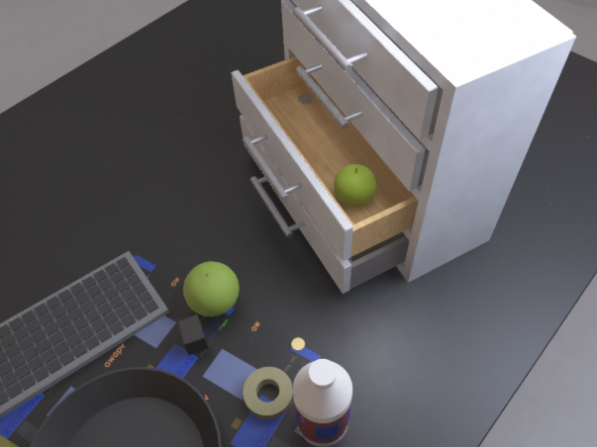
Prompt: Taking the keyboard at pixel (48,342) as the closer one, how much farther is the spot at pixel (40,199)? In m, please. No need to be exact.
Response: 0.17

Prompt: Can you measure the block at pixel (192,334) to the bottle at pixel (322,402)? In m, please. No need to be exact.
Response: 0.24

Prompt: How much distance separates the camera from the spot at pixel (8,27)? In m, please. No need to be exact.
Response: 2.52

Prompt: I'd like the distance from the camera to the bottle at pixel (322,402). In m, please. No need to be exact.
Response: 0.65

